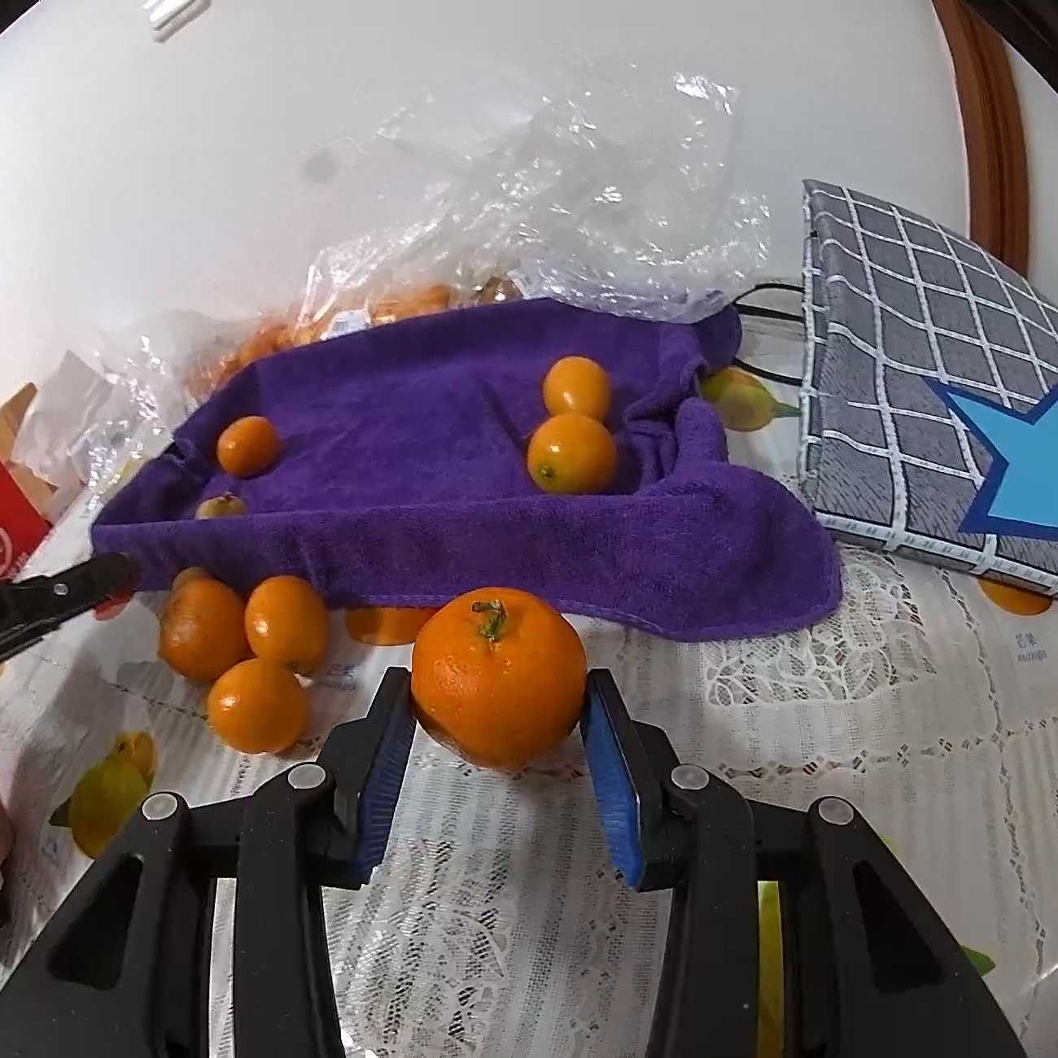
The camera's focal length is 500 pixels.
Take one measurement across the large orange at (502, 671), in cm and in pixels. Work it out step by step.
Real size ≈ 3.7 cm
Edge pixels: (450, 742), (551, 607)
Size in the image = √((551 - 450)² + (742 - 607)²) = 169 px
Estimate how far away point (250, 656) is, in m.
0.180
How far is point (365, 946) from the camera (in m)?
0.099
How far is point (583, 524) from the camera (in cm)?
14.3
